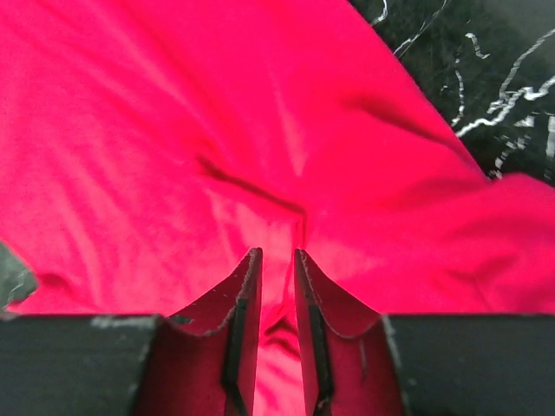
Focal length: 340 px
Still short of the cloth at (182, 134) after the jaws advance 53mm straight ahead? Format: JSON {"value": true}
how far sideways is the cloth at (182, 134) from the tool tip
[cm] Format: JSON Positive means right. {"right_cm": -5.5}
